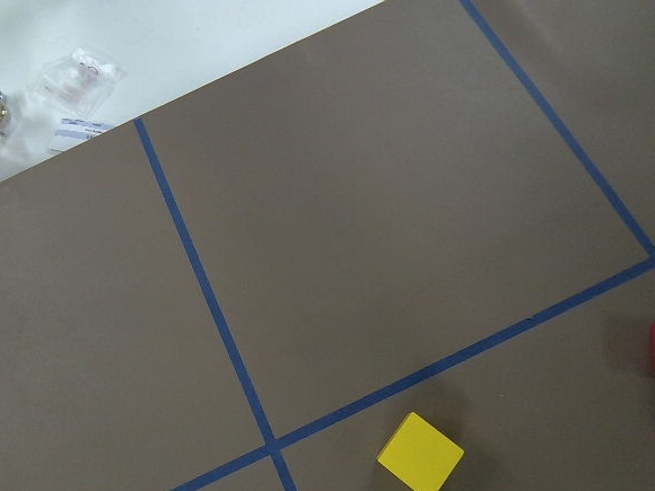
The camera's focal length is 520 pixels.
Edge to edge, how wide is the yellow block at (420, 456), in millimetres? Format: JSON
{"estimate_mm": 52}
